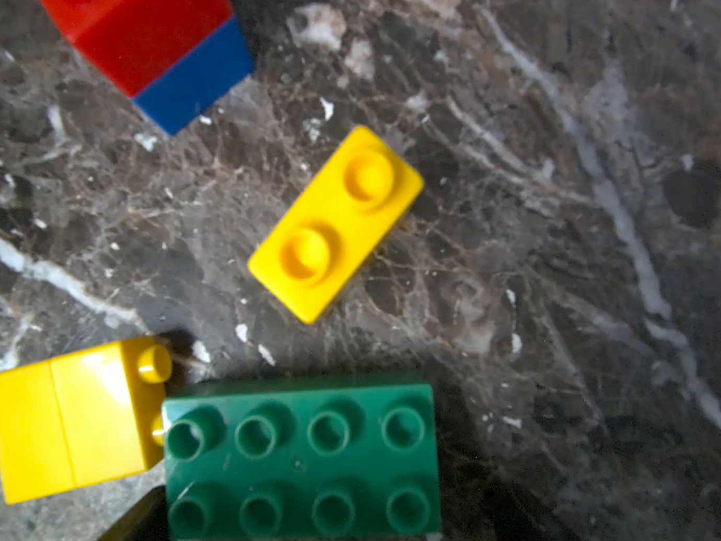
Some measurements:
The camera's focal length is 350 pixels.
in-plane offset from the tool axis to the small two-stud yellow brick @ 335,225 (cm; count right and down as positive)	(+0, -7)
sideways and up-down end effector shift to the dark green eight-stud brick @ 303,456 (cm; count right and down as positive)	(-1, -2)
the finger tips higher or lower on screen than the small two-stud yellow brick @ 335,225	lower
